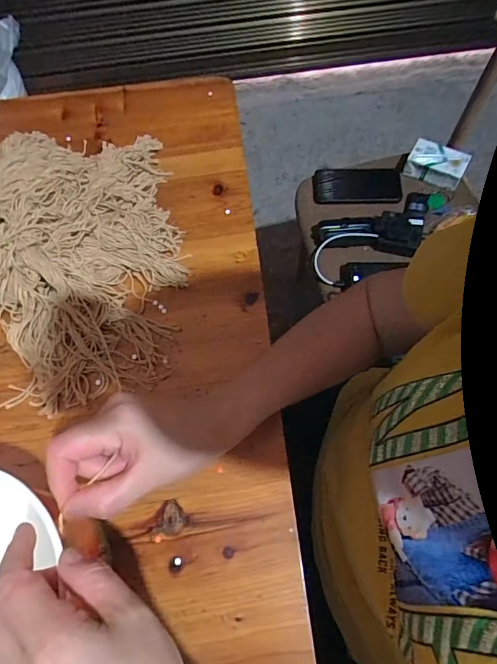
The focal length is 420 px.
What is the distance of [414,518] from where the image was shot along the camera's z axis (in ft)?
0.931

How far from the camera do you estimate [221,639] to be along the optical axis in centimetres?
34.7

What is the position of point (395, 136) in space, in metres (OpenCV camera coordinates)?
(0.501, -0.664, 1.444)

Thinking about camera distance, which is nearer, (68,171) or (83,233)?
(83,233)

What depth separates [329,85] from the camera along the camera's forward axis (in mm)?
1535

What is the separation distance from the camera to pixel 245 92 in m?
1.504

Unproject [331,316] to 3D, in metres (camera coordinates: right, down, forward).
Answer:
(0.079, -0.015, 0.400)

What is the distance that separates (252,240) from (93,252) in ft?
0.567

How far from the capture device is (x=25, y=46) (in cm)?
139.6

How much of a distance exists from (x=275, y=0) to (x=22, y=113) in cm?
36.1

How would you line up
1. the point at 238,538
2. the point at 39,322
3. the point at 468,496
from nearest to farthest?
1. the point at 468,496
2. the point at 238,538
3. the point at 39,322

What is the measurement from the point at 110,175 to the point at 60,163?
6.1 centimetres

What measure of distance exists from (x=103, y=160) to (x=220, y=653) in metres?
0.508

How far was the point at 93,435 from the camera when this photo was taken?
265 mm

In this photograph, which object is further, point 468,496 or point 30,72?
point 30,72

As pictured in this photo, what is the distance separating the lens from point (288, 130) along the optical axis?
1.421 meters

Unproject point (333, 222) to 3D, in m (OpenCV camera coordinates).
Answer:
(0.161, -0.208, 0.808)

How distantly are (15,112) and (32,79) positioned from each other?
1194 millimetres

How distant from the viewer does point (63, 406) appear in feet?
1.356

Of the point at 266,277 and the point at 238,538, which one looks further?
the point at 266,277

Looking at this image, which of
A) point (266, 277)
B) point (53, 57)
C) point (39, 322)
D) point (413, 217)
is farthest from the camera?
point (53, 57)

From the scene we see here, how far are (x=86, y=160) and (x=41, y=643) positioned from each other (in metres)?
0.483

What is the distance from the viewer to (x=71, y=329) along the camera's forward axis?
0.421 m
